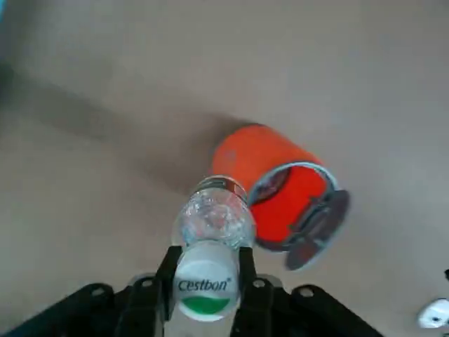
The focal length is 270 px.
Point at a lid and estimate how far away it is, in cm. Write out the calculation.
Pixel: (206, 280)
Opposite edges: (206, 241), (206, 321)
Size in the image = 321 − 241 = 80 px
Physical size ≈ 3.7 cm
Depth = focal length × physical size ÷ size in the image = 270 × 3.7 ÷ 80 = 12.5 cm
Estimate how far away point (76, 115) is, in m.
0.492
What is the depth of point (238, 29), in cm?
50.0
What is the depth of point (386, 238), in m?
0.808
